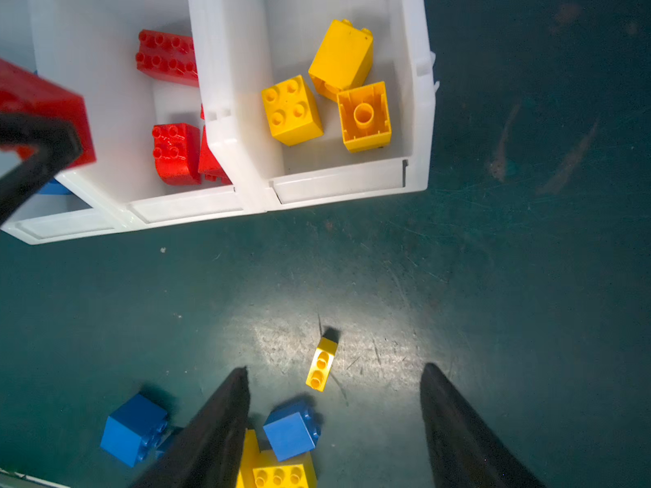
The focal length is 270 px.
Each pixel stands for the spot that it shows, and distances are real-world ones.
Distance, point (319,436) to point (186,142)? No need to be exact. Point (319,436) and point (186,142) sit about 11 inches from each other.
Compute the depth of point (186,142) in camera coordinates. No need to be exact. The estimated depth of point (186,142) from the camera is 9 inches.
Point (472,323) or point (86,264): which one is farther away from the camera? Between point (472,323) and point (86,264), the greater distance from the camera belongs to point (86,264).
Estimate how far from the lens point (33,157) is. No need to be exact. The camera is separated from point (33,157) by 4 inches.
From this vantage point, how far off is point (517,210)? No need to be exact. Measured from the camera, point (517,210) is 8 inches away.
